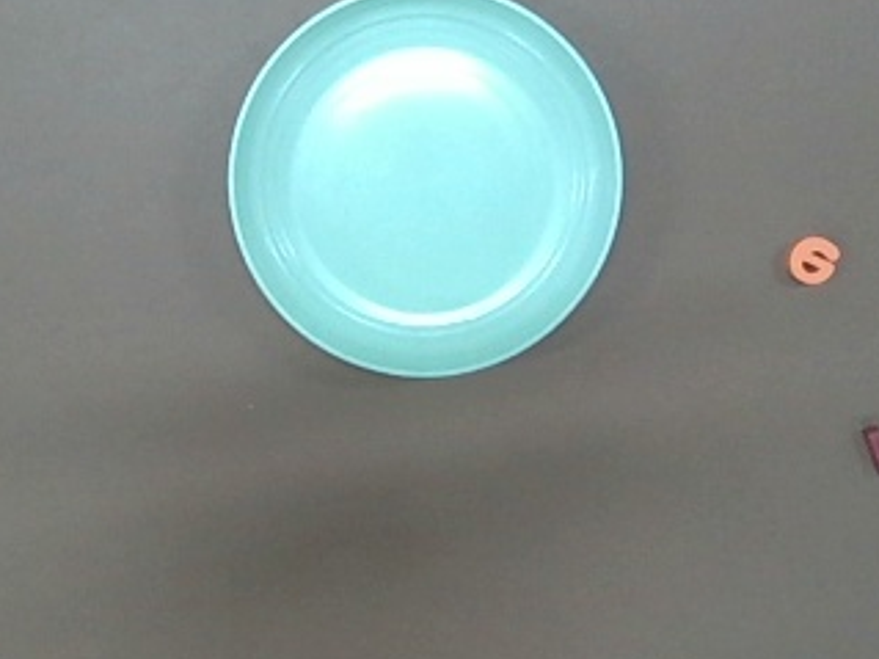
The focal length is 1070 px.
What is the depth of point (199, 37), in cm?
54.7
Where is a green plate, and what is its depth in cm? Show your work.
Location: (428, 153)
Edge pixels: (230, 180), (621, 180)
Apparent span = 621 - 230 = 391 px
True span ≈ 19.6 cm
Distance from the camera = focal length × true span / apparent span = 1070 × 19.6 / 391 = 53.6 cm
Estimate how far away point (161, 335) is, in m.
0.57
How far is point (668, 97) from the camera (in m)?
0.56
